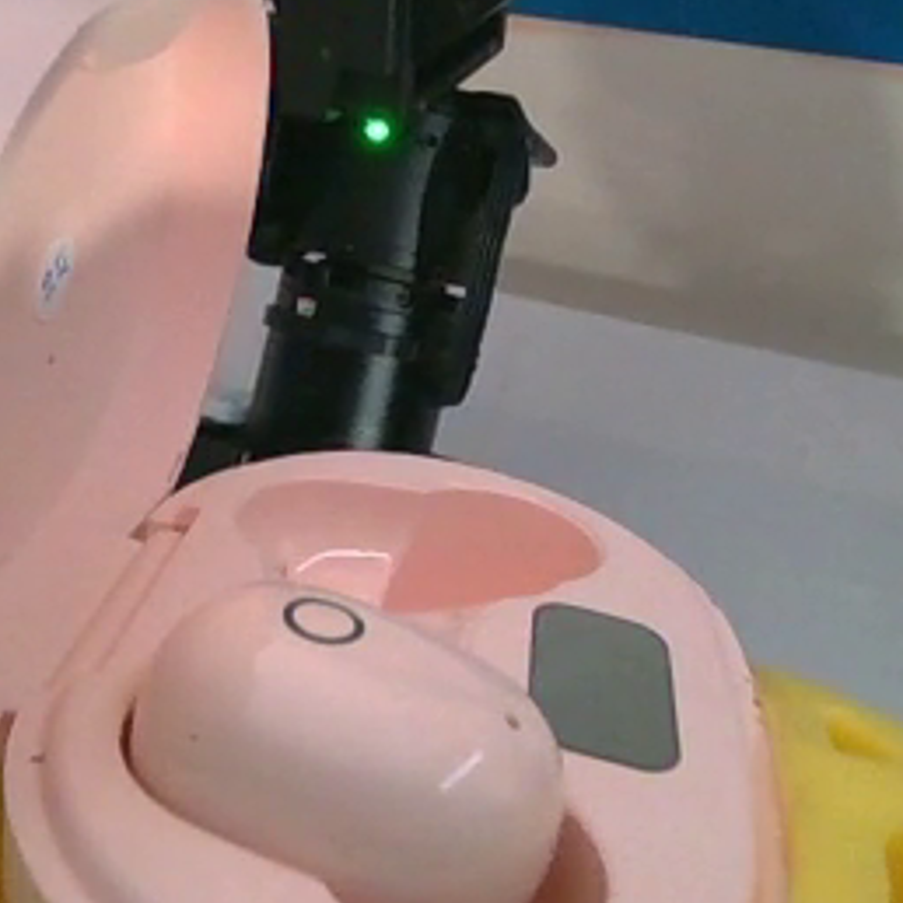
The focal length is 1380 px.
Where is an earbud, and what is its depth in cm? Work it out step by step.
Position in the image: (306, 729)
Edges: (163, 640), (546, 866)
Apparent size = √((546 − 163)² + (866 − 640)²) = 445 px
Physical size ≈ 2.1 cm
Distance = focal length × physical size / apparent size = 1380 × 2.1 / 445 = 6.5 cm
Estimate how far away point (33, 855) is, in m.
0.061
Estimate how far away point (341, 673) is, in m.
0.063
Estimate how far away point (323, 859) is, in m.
0.060
